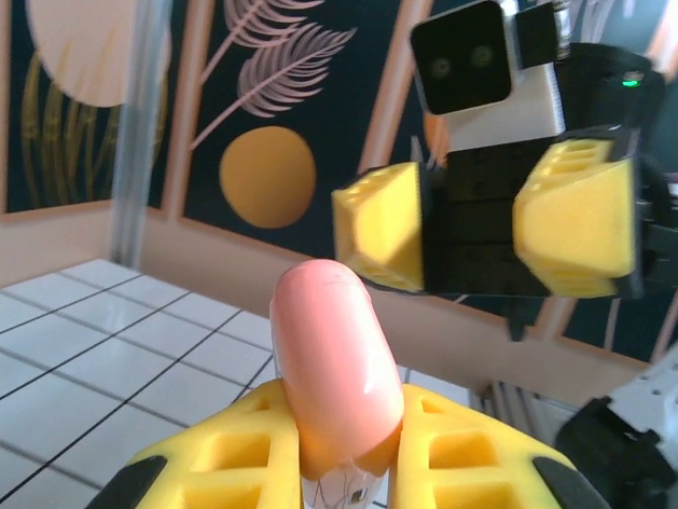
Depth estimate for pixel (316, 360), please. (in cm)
~7.3 centimetres.
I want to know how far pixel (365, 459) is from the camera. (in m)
~0.069 metres.
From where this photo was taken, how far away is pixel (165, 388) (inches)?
~19.7 inches.
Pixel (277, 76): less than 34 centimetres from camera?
No.
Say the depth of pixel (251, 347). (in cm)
~63.4 centimetres.
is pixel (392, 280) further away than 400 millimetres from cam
No.
